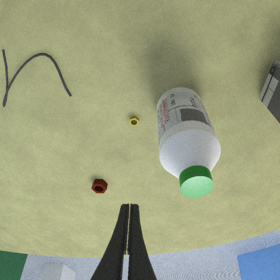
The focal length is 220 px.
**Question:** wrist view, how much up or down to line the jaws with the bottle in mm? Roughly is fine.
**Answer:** Jog 15 mm up.

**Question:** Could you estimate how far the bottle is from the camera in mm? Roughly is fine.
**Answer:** It's roughly 196 mm from the lens.

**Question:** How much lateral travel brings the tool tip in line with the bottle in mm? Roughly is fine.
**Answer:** Maybe 49 mm to the right.

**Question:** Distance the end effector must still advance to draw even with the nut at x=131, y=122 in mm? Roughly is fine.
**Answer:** Around 185 mm to go.

